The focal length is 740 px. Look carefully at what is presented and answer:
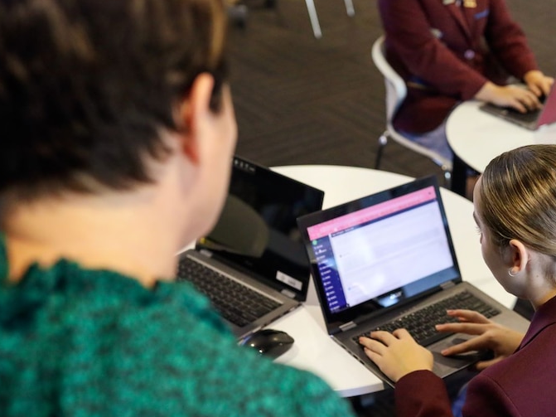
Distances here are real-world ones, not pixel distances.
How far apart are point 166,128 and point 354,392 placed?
2.79 feet

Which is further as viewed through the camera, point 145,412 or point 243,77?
point 243,77

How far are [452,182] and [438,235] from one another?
764 mm

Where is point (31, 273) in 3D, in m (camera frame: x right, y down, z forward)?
(-0.16, 0.04, 0.50)

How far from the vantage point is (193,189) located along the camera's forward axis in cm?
57

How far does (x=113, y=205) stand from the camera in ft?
1.74

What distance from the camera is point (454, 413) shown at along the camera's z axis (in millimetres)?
1509

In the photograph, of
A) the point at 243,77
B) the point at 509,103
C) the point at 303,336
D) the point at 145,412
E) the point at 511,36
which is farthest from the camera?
the point at 243,77

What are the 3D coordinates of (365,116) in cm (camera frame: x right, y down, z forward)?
(45, -48, 378)

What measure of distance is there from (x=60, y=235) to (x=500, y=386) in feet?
2.40

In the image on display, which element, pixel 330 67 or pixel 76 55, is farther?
pixel 330 67

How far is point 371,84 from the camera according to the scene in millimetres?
4144

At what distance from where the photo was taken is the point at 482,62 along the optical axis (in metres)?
2.64

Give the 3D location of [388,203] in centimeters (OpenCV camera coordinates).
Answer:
(21, -1, 142)

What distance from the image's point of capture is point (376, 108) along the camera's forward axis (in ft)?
12.7

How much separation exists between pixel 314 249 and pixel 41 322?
0.92 m

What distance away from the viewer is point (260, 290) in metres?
1.48

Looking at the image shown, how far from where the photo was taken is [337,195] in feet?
5.93

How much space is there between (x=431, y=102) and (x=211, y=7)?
2.08 m

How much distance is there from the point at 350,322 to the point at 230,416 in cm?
92

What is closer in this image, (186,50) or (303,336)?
(186,50)

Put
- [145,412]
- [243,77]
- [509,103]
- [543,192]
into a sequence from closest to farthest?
[145,412], [543,192], [509,103], [243,77]

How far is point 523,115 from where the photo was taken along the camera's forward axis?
7.10ft
